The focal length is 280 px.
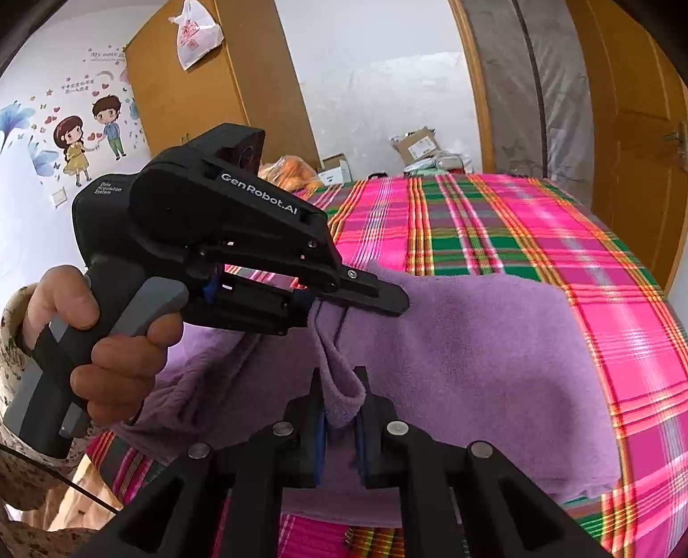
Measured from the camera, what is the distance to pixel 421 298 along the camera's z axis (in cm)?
15.4

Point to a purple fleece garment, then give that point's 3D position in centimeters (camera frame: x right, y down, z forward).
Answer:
[476,360], at (6.6, 3.9, 11.9)

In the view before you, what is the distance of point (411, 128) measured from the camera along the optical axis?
129.0 centimetres

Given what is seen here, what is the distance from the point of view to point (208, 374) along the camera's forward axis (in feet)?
0.52

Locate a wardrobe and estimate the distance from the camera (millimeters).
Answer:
[200, 89], 927 millimeters

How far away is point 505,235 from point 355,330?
0.28 m

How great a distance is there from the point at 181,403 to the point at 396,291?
150mm

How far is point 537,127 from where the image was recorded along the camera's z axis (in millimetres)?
1165

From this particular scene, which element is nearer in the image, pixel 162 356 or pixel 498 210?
pixel 162 356

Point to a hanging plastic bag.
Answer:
(195, 35)

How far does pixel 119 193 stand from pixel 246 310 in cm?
8.7

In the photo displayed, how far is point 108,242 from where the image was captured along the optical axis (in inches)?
3.34

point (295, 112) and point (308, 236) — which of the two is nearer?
point (308, 236)

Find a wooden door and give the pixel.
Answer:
(641, 138)

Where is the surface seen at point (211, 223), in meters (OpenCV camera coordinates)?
(-0.051, -0.023, 0.096)

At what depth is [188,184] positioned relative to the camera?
0.08 metres

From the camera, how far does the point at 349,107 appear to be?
4.370 ft

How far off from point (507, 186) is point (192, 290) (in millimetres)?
585

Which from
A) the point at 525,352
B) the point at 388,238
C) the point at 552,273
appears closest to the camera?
the point at 525,352

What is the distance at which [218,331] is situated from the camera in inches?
7.39

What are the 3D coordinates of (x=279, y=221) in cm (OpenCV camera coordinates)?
(-2.4, -2.2, 10.1)
